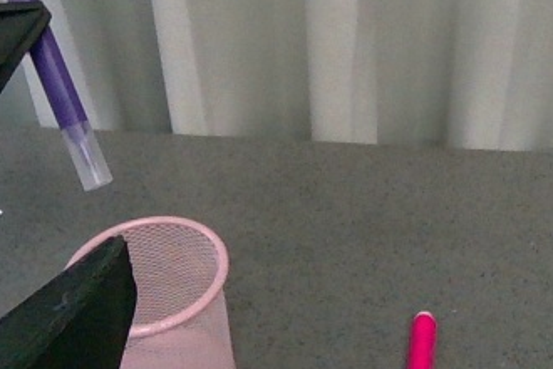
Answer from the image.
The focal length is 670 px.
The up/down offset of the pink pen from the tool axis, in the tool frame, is 0.275 m down.
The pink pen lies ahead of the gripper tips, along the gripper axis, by 0.225 m.
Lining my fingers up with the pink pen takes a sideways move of 0.043 m right.
